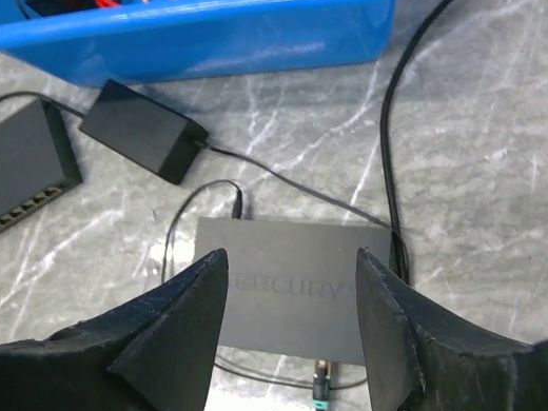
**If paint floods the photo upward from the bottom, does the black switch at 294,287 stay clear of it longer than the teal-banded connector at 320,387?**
Yes.

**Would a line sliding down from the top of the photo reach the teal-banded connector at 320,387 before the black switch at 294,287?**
No.

